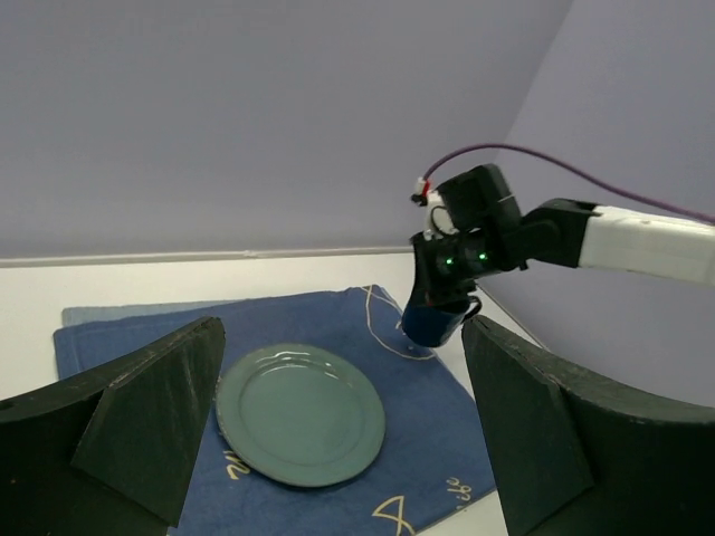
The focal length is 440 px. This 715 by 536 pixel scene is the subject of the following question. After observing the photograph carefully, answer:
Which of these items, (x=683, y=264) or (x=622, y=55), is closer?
(x=683, y=264)

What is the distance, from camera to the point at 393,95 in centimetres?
79.0

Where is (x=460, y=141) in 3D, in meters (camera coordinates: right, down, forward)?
(0.216, -0.287, 0.941)

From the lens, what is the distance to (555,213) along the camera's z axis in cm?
42.8

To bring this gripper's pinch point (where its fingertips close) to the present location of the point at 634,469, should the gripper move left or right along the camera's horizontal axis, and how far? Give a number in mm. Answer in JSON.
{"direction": "right", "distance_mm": 43}

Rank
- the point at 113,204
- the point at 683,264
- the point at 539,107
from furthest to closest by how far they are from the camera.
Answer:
the point at 539,107 → the point at 113,204 → the point at 683,264

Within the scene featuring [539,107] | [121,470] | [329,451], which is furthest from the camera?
[539,107]

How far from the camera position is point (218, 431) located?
0.502 metres

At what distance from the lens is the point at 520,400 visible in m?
0.101

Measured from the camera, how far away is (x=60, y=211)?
2.091 feet

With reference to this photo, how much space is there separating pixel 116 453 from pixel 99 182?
2.196ft

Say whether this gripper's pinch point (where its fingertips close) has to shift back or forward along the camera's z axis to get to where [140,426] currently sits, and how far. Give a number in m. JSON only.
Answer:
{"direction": "back", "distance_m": 0.055}

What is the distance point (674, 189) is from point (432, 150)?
0.438m

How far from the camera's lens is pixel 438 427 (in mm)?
620

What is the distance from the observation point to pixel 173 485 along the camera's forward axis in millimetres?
111

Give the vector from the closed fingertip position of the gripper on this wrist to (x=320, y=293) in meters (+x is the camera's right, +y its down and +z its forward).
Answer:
(-0.067, 0.017, 0.634)

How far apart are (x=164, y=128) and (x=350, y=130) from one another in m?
0.313

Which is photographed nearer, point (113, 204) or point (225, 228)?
point (113, 204)

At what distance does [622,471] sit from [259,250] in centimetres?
83.0

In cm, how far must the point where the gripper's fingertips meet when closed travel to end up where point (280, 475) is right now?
39.4

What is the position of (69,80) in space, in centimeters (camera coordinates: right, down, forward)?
(-36.8, -24.5, 54.7)

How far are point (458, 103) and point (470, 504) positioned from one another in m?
0.714

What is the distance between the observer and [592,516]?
0.240ft

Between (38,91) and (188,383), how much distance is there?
0.606m

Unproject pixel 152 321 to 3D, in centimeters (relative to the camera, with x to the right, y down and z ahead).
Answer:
(-29.2, 6.5, 60.9)

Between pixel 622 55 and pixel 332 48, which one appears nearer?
pixel 332 48

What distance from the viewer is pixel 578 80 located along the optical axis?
33.46 inches
